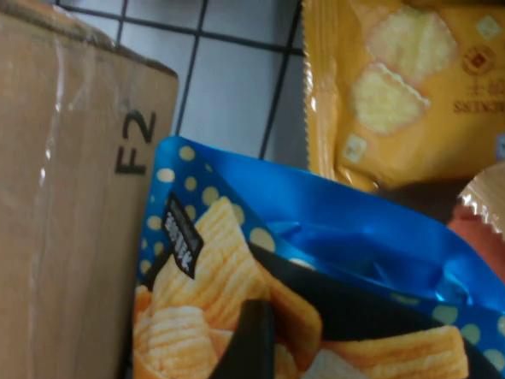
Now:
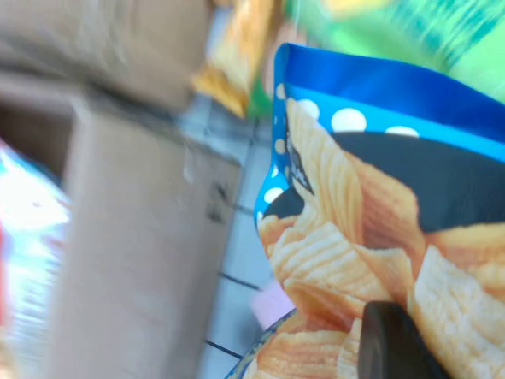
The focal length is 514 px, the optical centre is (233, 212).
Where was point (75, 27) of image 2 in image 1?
out of view
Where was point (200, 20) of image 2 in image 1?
out of view
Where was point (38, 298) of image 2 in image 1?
out of view
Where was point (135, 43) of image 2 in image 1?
out of view
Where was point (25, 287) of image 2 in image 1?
out of view
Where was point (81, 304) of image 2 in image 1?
out of view
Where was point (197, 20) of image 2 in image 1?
out of view
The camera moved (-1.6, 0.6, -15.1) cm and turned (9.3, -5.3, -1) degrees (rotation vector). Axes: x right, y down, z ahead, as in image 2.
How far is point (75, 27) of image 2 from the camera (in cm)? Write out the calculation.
Same point in image 1: out of view, so can't triangulate
Estimated depth ≈ 27.6 cm
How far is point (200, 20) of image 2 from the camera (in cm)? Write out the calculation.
Same point in image 1: out of view, so can't triangulate
Estimated depth ≈ 36.3 cm
